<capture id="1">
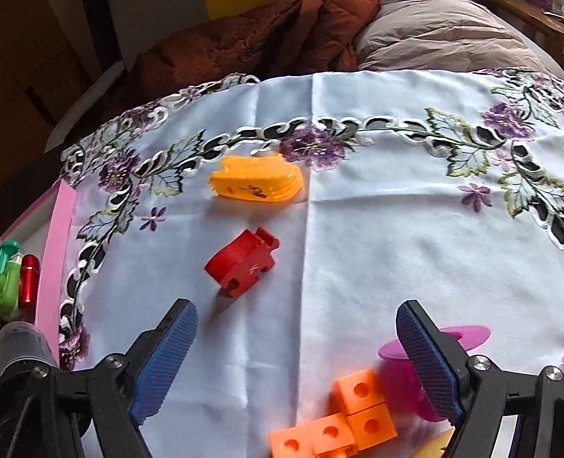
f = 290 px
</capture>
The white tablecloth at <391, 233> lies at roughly 0.185 meters from the camera.
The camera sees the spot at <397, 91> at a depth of 0.271 meters.
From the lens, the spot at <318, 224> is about 0.201 meters away.
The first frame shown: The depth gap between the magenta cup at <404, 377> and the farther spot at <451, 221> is 0.046 meters.
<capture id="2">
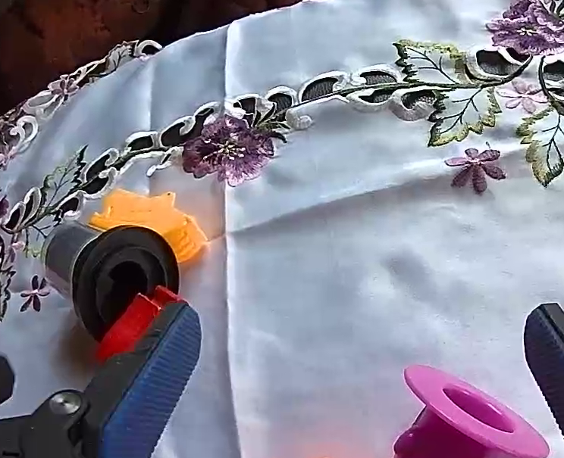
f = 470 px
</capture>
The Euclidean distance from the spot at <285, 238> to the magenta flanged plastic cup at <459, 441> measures 0.132 meters.
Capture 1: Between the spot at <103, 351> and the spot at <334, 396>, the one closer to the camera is the spot at <334, 396>.
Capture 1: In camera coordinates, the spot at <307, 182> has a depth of 0.224 meters.
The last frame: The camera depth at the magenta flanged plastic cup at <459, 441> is 0.125 meters.
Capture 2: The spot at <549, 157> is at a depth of 0.202 meters.
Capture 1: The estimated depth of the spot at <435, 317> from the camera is 0.147 meters.
